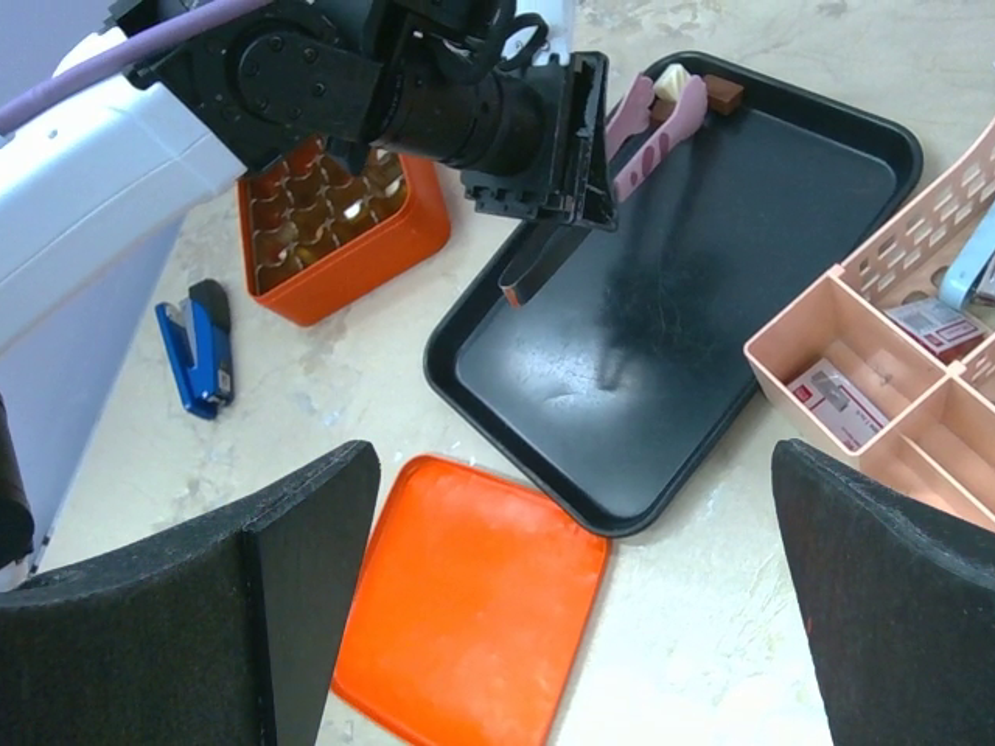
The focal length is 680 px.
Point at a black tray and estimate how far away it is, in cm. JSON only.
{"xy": [597, 376], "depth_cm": 50.1}
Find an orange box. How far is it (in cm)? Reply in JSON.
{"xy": [404, 240], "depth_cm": 58.1}
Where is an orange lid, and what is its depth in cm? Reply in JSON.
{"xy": [482, 568], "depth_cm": 48.3}
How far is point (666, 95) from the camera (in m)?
0.513
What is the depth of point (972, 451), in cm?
37.9
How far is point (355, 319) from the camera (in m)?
0.622
